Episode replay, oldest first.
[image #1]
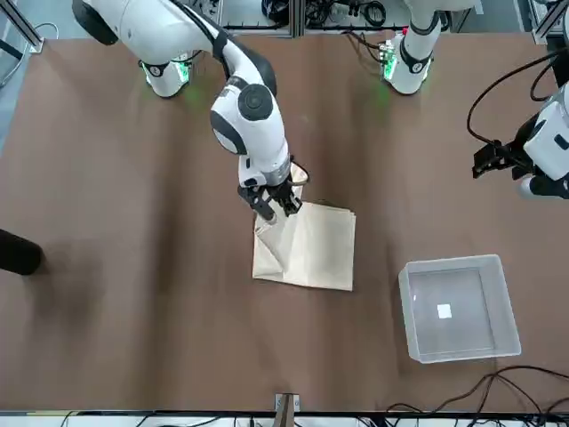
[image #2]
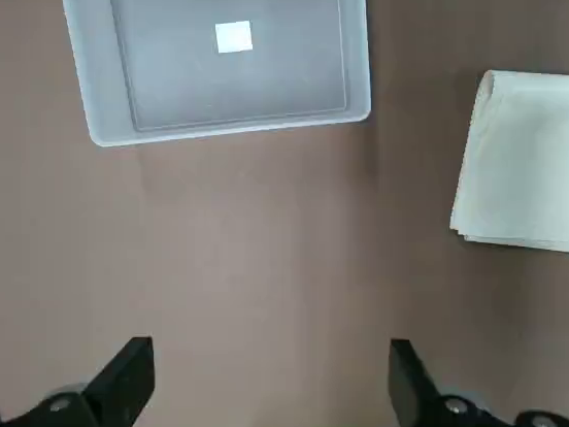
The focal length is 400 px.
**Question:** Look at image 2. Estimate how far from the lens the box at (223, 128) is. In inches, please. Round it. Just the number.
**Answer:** 19

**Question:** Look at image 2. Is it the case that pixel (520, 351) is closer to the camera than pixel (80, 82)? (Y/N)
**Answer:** N

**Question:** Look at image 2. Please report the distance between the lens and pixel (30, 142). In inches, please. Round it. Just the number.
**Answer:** 22

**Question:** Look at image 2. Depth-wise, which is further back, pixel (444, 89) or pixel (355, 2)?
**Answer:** pixel (444, 89)

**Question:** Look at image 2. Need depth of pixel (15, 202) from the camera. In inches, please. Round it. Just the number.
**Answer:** 23

